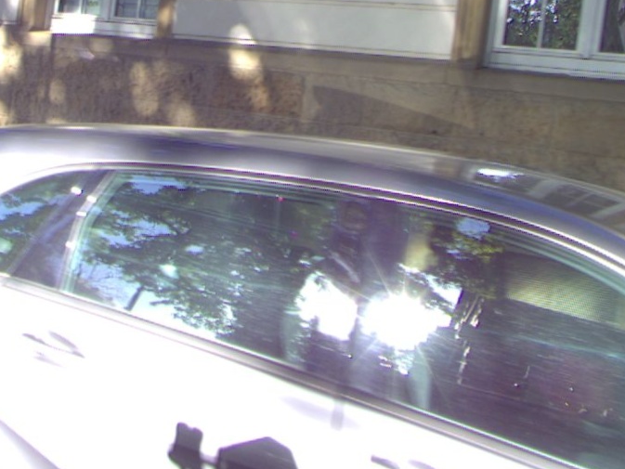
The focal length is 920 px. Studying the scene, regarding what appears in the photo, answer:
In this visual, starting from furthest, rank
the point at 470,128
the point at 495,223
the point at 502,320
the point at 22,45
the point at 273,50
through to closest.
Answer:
1. the point at 22,45
2. the point at 273,50
3. the point at 470,128
4. the point at 502,320
5. the point at 495,223

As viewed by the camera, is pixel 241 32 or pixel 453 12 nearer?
pixel 453 12

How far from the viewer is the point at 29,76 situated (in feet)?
24.6

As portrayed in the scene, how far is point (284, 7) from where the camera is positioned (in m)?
6.68

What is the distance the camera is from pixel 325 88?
6.55 meters

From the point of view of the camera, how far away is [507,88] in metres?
6.09

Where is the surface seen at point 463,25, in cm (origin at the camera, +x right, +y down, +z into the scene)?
(98, -134, 619)

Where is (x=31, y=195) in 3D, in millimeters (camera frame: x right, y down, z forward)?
(-803, -102, 2528)

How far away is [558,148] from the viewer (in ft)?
19.7

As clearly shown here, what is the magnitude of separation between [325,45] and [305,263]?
318cm

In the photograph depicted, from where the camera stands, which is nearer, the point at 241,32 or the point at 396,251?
the point at 396,251

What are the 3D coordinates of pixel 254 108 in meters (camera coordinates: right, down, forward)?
(-0.43, -0.90, 6.76)

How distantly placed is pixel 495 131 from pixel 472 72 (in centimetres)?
40

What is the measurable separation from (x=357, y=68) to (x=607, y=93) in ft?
5.25

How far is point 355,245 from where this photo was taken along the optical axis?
86.4 inches

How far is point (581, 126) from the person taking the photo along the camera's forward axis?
594 cm

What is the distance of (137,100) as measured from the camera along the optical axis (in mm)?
7133

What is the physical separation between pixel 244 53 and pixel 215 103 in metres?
0.42

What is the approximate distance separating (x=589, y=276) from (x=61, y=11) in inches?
265

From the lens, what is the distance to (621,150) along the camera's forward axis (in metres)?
5.85

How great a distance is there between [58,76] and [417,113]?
121 inches

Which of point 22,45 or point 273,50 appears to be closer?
point 273,50

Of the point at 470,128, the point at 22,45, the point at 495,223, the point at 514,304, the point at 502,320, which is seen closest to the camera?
the point at 495,223
